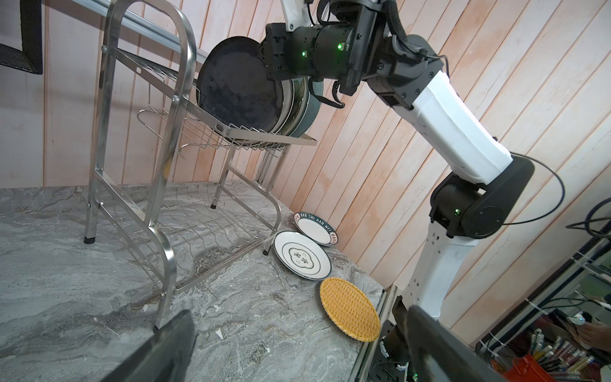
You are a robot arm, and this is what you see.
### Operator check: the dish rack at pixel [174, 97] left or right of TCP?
Hmm, left.

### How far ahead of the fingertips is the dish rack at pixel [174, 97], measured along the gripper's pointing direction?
The dish rack at pixel [174, 97] is 215 mm ahead.

